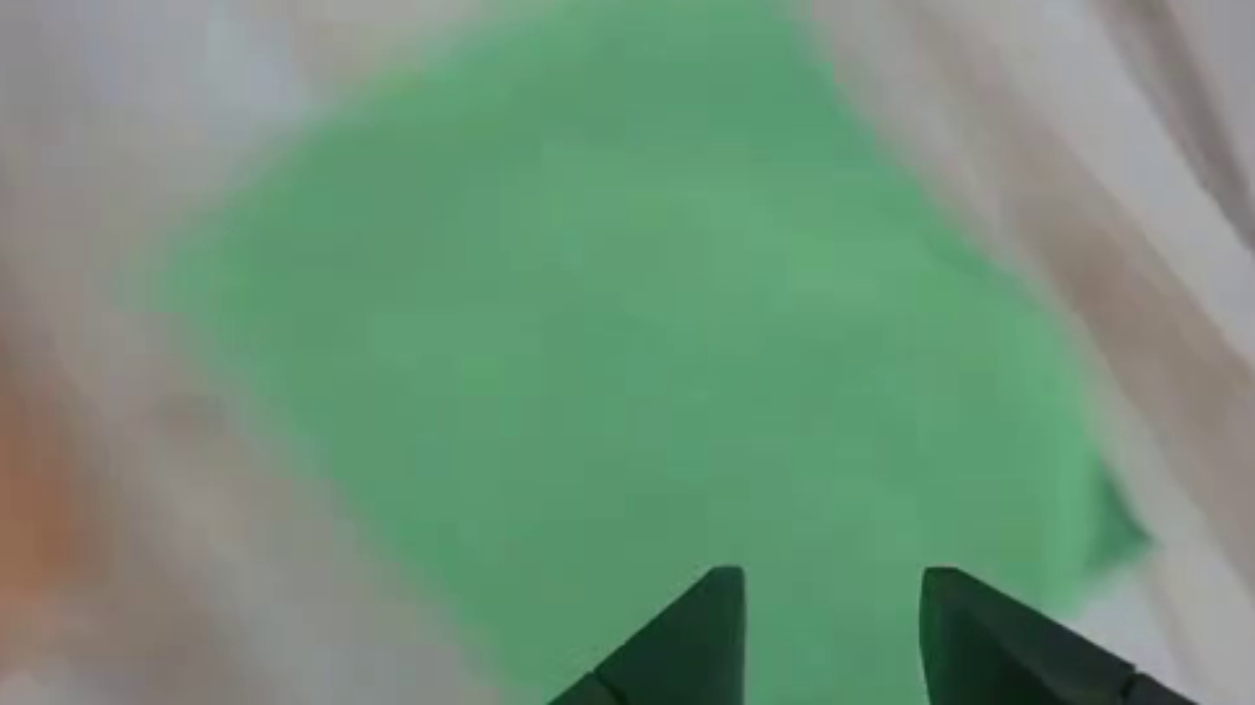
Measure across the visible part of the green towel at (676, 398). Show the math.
Physical size ≈ 16.2 cm
Edge pixels: (445, 596), (920, 190)
Apparent size = √((920 − 445)² + (596 − 190)²) = 625 px
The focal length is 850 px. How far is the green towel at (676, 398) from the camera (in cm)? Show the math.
Distance = focal length × physical size / apparent size = 850 × 16.2 / 625 = 22.0 cm
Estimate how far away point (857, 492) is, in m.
0.22
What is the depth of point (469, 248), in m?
0.22
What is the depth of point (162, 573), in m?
0.22
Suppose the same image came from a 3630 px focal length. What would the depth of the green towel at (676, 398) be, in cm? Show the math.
Distance = focal length × physical size / apparent size = 3630 × 16.2 / 625 = 94.1 cm
